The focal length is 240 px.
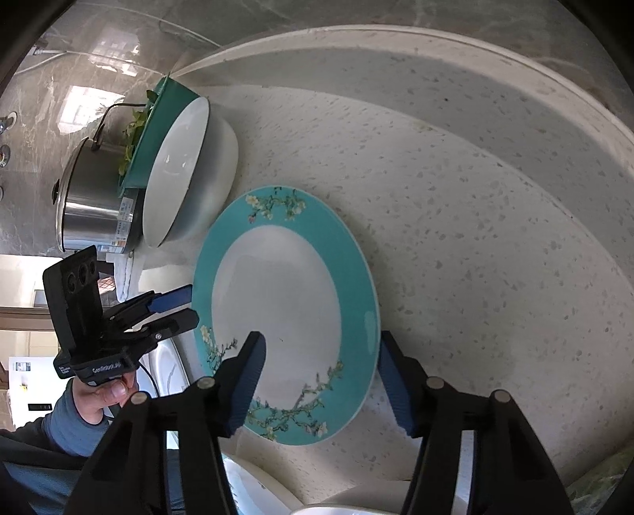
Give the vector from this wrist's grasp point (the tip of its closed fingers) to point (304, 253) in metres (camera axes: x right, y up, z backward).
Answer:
(-0.009, 0.048, -0.016)

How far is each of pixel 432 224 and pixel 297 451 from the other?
17.7cm

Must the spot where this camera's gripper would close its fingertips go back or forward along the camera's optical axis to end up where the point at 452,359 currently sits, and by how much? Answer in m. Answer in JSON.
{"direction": "back", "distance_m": 0.035}

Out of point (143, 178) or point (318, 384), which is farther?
point (143, 178)

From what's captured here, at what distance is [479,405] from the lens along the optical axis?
0.063 m

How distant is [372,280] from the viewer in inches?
4.30

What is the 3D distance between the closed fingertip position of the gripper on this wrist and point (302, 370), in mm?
31

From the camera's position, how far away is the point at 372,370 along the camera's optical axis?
0.110 m

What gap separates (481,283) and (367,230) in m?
0.063

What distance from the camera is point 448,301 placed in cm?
9.8

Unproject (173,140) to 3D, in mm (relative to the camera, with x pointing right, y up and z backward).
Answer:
(-161, 147, -205)

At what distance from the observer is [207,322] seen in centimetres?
20.9

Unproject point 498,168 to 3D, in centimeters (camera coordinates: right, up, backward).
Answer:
(8.4, 4.8, -8.1)

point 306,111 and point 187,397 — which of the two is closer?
point 187,397

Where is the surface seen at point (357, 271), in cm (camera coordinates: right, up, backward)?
(1.9, 0.1, -11.6)

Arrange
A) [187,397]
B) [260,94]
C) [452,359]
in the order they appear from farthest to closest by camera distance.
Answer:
[260,94]
[452,359]
[187,397]

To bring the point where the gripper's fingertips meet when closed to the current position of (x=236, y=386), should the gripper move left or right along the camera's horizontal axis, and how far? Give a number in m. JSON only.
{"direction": "left", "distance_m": 0.031}

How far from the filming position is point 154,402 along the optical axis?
6.5cm

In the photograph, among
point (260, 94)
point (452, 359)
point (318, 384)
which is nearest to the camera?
point (452, 359)

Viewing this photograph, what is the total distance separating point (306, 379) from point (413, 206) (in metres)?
0.117

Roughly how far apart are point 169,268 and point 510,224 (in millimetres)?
363

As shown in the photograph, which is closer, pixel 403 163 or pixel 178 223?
pixel 403 163

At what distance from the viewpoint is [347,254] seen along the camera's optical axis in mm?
119

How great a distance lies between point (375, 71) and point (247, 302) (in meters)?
0.173

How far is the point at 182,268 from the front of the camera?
0.262m

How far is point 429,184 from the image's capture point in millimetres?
103

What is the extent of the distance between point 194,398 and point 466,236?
0.418 feet
